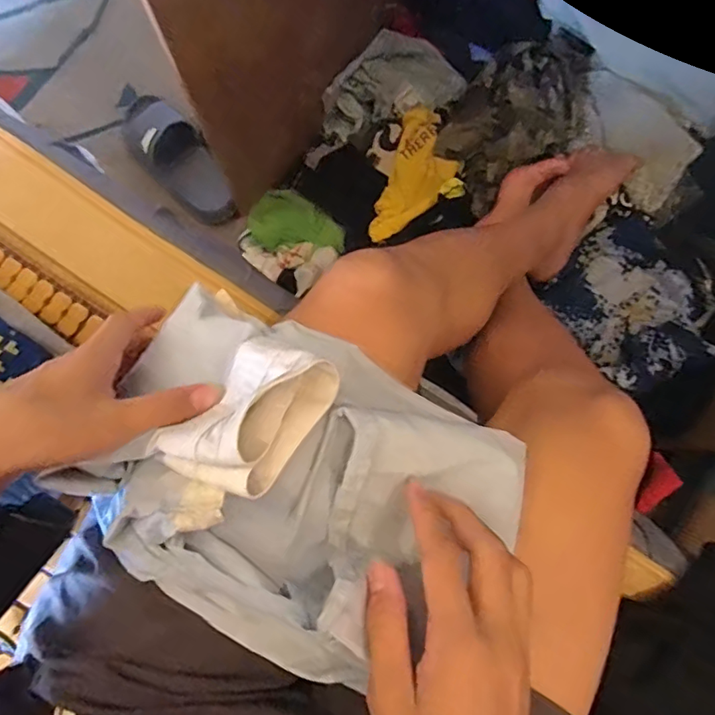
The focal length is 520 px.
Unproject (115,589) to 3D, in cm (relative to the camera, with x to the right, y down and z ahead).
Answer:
(-15.1, 14.4, 32.1)

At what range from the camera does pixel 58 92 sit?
110.4cm

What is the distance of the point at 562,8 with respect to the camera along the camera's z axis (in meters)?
0.829

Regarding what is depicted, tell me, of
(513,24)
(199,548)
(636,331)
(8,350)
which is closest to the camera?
(199,548)

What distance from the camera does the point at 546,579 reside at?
1.185ft

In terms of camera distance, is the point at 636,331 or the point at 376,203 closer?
the point at 636,331

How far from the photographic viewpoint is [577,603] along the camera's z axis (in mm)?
361

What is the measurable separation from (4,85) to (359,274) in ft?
3.642

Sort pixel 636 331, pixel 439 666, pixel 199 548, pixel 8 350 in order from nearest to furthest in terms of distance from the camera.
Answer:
1. pixel 439 666
2. pixel 199 548
3. pixel 8 350
4. pixel 636 331

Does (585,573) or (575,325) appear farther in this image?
(575,325)

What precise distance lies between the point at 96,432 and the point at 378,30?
0.895 m

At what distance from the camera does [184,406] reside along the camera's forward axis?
323 mm

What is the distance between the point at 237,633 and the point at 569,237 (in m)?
0.665

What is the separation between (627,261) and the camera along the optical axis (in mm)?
758

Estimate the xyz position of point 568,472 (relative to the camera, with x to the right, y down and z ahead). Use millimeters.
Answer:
(154, 84, 379)

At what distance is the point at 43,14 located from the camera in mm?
1113

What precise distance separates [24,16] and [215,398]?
1250 mm

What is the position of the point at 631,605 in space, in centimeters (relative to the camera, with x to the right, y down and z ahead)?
(21.6, 19.6, 40.8)

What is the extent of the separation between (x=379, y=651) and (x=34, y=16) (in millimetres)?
1405

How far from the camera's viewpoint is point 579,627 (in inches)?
14.11

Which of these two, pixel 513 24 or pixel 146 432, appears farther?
pixel 513 24

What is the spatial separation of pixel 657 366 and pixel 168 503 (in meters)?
0.660

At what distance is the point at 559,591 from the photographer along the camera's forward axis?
36.2 centimetres
